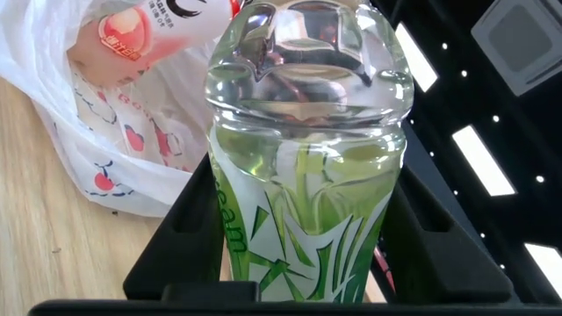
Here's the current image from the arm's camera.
Input: Where in the image do you see the shopping bag, and how far from the camera (in centimeters)?
Output: (104, 150), 21 centimetres
Input: What's the straight distance from the spot at pixel (77, 249) over to the spot at pixel (58, 94)? Round it. Reply in plain English.
Output: Close to 12 centimetres.
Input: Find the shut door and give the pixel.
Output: I can't tell, because I don't see any shut door.
